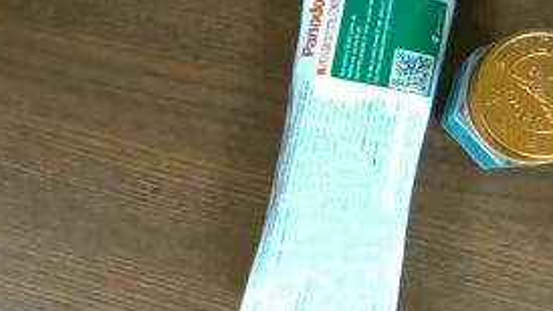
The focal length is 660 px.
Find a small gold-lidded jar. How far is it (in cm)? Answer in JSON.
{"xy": [529, 91], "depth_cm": 19.1}
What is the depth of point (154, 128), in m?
0.250
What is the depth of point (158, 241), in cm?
24.6
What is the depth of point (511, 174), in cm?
24.1
